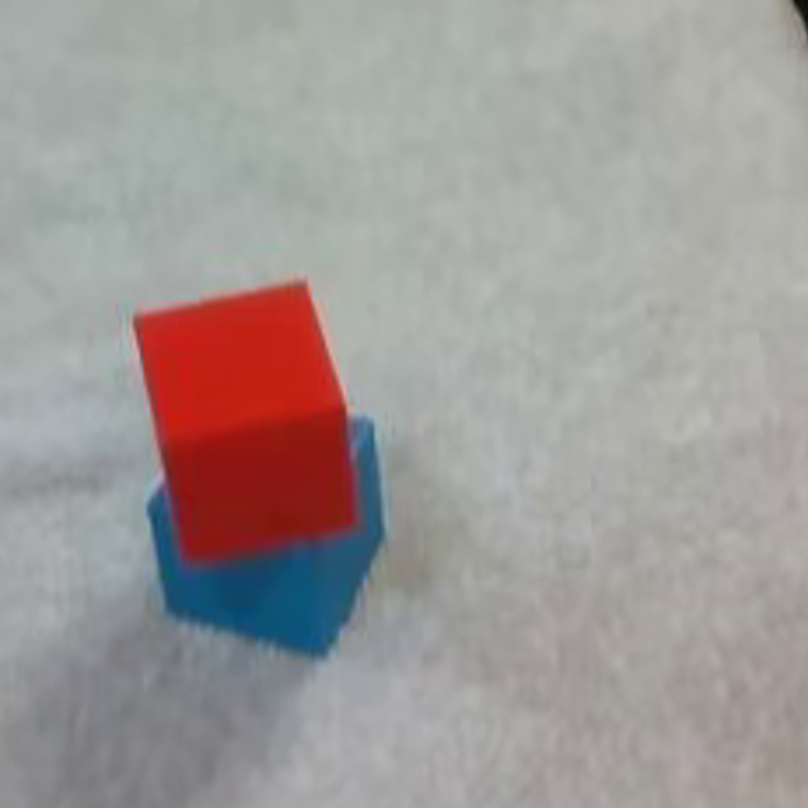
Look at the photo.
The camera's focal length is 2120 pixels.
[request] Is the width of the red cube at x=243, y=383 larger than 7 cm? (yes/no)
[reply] No
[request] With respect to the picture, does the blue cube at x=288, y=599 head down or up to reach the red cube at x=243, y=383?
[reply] Up
